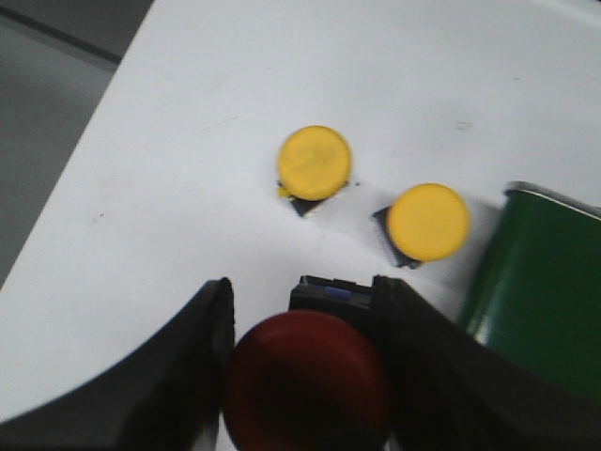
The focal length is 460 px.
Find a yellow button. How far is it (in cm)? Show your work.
Position in the image: (314, 162)
Endpoints: (314, 126), (314, 200)
Apparent size = 200 − 126 = 74 px
True size ≈ 3.8 cm
Depth = focal length × true size ÷ apparent size = 460 × 3.8 ÷ 74 = 23.6 cm
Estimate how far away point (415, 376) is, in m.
0.09
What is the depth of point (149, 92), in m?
0.32
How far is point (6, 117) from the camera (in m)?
1.09
